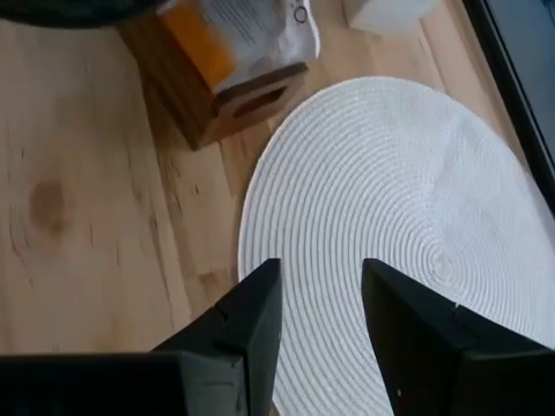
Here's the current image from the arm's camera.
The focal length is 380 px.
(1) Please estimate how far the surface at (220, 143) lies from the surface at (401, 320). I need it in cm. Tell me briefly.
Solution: approx 22.2 centimetres
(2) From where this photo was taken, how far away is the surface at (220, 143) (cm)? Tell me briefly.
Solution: Looks like 27.6 centimetres.
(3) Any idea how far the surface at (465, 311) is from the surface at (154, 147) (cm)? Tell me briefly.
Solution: Close to 22.8 centimetres.
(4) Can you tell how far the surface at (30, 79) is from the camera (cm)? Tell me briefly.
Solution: 23.6 centimetres.
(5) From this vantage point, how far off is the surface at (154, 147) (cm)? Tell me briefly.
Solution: 25.5 centimetres, roughly.
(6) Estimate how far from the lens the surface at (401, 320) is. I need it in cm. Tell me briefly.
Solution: Roughly 7.5 centimetres from the viewpoint.
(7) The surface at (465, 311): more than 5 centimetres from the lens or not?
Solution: Yes
